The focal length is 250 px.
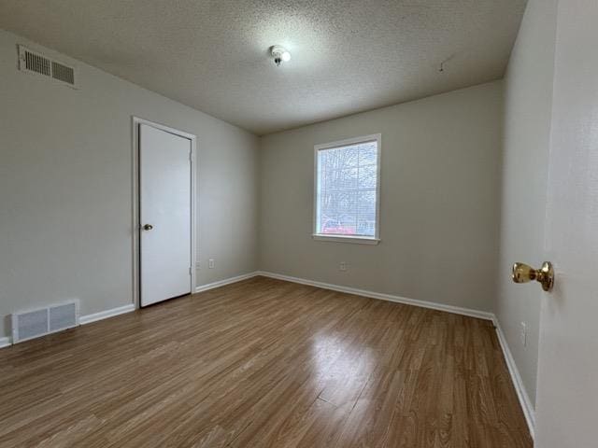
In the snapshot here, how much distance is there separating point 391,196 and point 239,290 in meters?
2.54

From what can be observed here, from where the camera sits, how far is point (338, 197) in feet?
12.7

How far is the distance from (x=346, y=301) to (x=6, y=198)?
11.6ft

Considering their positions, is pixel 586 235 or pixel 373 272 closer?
pixel 586 235

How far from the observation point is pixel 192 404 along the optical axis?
59.4 inches

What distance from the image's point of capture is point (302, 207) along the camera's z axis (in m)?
4.23

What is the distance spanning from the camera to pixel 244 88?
2967 millimetres

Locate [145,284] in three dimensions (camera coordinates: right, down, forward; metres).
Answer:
(-1.84, 0.72, 3.04)

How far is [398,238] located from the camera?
3334 mm

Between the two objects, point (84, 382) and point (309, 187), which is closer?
point (84, 382)

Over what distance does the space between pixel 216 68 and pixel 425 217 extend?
9.44 ft

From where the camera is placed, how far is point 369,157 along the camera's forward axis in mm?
3580

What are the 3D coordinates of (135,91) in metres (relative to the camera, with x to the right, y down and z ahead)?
(-1.88, -1.53, 2.92)

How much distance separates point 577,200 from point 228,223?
161 inches

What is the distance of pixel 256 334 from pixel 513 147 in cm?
274

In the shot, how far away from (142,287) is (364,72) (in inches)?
136

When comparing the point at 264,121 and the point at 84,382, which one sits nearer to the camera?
the point at 84,382

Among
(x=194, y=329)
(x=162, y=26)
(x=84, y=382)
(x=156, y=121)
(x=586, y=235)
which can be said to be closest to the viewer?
(x=586, y=235)

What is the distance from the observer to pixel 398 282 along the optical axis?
3332 millimetres

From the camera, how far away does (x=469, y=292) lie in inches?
113

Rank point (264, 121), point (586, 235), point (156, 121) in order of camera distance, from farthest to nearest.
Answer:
point (264, 121)
point (156, 121)
point (586, 235)

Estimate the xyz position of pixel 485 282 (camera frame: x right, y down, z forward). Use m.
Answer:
(2.03, 0.64, 2.78)

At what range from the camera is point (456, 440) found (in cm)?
128
